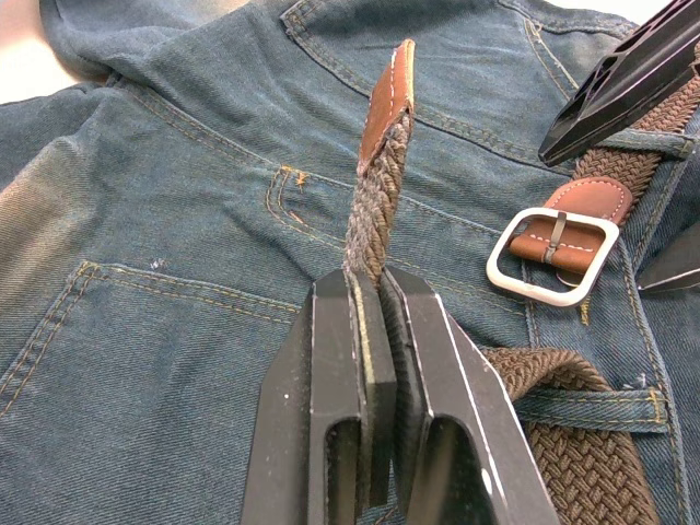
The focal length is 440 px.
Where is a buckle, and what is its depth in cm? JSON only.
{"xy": [572, 298], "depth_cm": 17.3}
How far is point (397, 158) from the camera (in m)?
0.090
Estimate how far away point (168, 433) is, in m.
0.174
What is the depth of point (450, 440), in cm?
5.8
